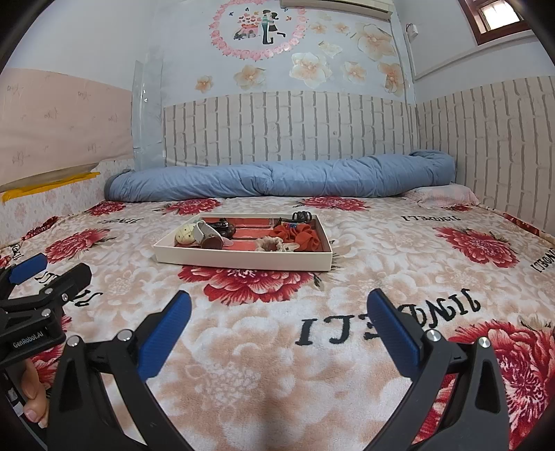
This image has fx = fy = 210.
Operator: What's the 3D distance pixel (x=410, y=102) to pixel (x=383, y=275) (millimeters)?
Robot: 1521 millimeters or so.
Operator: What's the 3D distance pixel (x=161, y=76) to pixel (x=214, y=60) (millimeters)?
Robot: 435 millimeters or so.
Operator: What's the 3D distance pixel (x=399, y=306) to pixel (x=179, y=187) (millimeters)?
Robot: 1011 millimeters or so.
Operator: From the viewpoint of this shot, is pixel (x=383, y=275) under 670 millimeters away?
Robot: Yes
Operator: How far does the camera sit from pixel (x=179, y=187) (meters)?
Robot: 0.954 meters or so.
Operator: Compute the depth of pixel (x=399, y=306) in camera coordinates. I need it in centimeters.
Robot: That's 23.5 centimeters.
